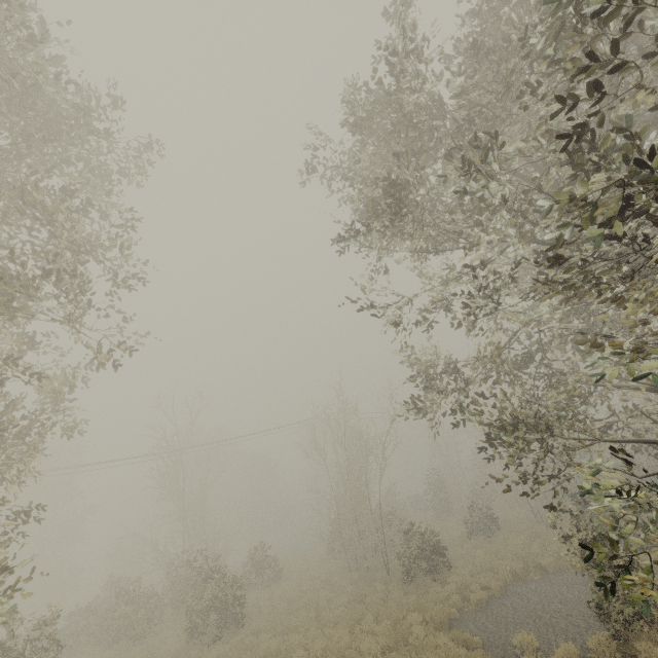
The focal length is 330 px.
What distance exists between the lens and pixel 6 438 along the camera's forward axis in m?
8.05

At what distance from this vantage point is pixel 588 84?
8.87 feet

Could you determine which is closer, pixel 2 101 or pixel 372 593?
pixel 2 101

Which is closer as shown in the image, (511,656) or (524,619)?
(511,656)

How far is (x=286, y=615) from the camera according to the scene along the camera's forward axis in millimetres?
15320

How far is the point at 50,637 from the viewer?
995 cm

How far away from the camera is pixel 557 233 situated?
3408 millimetres

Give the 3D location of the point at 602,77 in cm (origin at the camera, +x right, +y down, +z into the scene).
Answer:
(313, -287, 376)

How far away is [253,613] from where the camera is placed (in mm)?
16719

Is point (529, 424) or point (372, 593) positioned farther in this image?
point (372, 593)

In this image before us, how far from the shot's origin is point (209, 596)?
16094 millimetres

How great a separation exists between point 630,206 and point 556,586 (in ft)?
51.5

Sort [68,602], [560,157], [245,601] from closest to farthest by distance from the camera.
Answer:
[560,157] → [245,601] → [68,602]

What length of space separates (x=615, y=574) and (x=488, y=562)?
8.67 m

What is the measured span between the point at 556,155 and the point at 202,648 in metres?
21.9

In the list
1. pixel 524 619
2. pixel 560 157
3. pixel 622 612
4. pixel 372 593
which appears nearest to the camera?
pixel 560 157

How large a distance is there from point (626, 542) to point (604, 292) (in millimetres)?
3483

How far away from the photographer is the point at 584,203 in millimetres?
3281

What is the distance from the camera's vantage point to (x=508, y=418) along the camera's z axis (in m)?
6.57

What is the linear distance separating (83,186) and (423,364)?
1053cm
